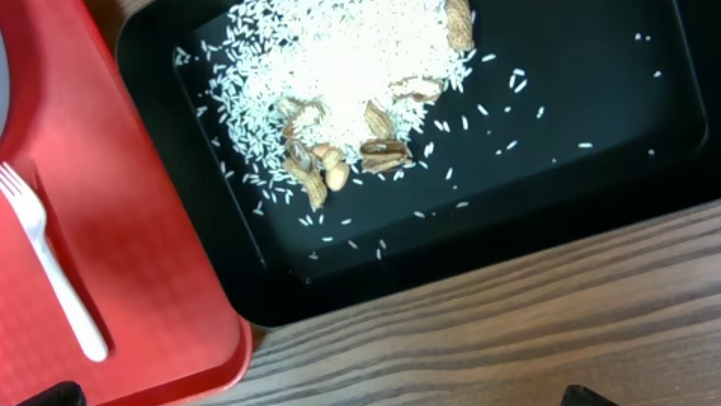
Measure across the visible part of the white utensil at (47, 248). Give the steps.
True size ≈ 15.8 cm
Edges: (3, 165), (105, 358)
Apparent size = sqrt((105 - 3)^2 + (358 - 165)^2) = 218 px
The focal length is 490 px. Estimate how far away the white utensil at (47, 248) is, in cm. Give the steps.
Distance from the camera = focal length * true size / apparent size = 490 * 15.8 / 218 = 35.5 cm
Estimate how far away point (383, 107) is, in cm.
26.3
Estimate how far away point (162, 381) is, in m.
0.368
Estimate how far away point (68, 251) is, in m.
0.356
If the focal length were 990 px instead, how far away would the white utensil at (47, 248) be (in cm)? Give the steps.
Distance from the camera = focal length * true size / apparent size = 990 * 15.8 / 218 = 71.8 cm
